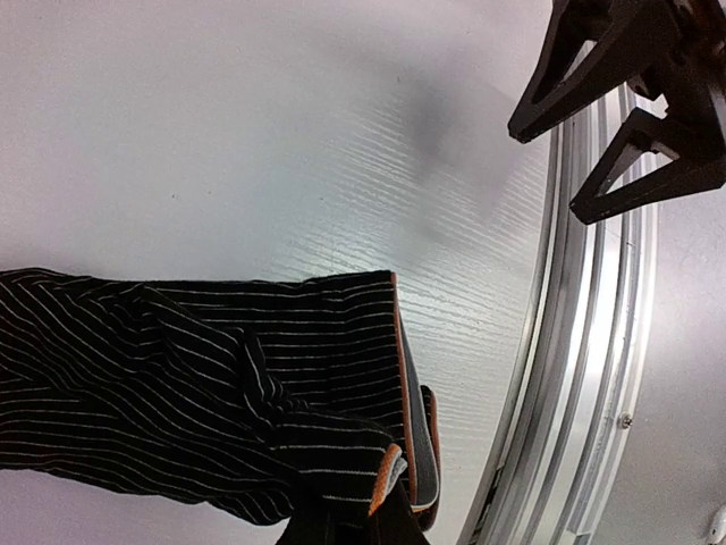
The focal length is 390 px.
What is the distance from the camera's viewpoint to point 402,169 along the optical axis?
0.19 meters

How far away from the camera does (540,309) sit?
0.21 m

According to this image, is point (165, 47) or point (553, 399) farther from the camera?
point (553, 399)

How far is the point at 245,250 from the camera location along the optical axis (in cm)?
16.3

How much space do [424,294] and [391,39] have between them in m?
0.14

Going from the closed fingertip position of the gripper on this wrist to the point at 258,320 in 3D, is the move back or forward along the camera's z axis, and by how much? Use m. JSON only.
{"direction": "forward", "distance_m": 0.063}

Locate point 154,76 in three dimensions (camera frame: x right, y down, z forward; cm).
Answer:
(-9.6, -9.2, 15.6)

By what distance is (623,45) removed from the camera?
0.10 metres

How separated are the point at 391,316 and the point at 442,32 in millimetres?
178

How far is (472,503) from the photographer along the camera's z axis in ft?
0.61

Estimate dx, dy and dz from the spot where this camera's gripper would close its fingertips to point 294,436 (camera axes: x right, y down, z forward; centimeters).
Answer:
(-1.3, -1.4, -1.1)

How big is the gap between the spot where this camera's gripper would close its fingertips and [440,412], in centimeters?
10.3

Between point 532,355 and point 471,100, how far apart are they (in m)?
0.15

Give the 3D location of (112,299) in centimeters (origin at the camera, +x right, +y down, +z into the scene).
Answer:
(-9.6, 1.3, 13.5)

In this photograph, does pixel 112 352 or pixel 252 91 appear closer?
pixel 112 352

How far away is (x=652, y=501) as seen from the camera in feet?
0.72

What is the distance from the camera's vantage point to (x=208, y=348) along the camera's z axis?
0.14 meters

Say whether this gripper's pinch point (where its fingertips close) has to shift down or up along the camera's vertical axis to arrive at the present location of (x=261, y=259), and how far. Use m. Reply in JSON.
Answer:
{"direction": "up", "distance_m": 0.055}

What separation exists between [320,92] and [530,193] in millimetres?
134

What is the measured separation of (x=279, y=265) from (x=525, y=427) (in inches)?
6.48

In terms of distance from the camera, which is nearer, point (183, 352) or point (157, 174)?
point (183, 352)

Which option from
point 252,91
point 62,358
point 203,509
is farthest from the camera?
point 252,91

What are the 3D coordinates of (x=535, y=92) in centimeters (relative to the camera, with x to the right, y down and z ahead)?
(7.6, -7.2, 13.7)

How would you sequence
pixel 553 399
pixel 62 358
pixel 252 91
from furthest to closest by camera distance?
pixel 553 399 → pixel 252 91 → pixel 62 358

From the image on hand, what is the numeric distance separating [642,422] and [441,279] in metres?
0.20

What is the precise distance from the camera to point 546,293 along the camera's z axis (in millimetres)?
210

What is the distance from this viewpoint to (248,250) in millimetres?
164
